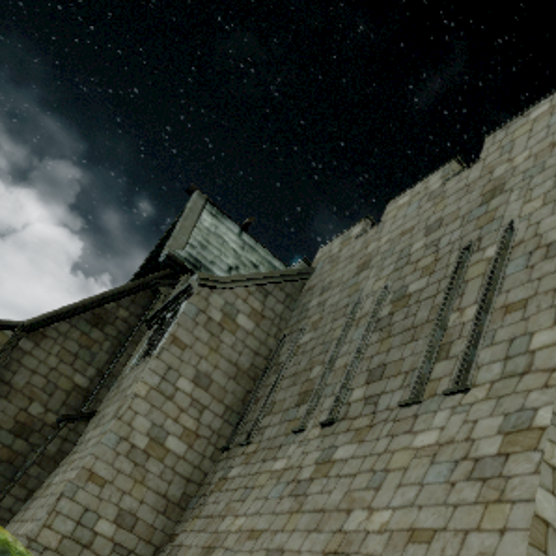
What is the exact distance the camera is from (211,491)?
12655mm

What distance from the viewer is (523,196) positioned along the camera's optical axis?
1077 centimetres

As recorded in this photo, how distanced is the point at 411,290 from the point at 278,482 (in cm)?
456

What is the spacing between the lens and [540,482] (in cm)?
578

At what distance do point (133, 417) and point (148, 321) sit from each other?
5057mm

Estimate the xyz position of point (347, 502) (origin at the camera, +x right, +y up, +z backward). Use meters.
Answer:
(1.01, -3.25, -8.13)

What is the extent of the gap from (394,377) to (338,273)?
618 centimetres

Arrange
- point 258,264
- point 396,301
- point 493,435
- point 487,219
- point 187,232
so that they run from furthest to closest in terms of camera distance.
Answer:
point 258,264
point 187,232
point 396,301
point 487,219
point 493,435

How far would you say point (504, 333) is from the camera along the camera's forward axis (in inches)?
335

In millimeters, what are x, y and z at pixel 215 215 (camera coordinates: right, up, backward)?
(-2498, 2315, -25201)

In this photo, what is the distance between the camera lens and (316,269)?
58.5ft

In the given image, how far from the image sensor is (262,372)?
51.9ft

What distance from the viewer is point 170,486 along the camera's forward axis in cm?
1342

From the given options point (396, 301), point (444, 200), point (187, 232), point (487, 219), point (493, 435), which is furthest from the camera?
point (187, 232)

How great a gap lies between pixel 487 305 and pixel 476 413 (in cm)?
242

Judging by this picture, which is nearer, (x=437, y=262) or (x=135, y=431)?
(x=437, y=262)

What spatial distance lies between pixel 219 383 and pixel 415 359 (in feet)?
21.4

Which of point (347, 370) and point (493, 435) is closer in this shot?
point (493, 435)

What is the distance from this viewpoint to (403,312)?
11486 mm

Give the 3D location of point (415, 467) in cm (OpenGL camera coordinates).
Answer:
(184, -255, -762)

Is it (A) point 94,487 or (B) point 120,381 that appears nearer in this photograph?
(A) point 94,487

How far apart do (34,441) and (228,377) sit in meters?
5.79

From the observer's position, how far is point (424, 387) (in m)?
9.17
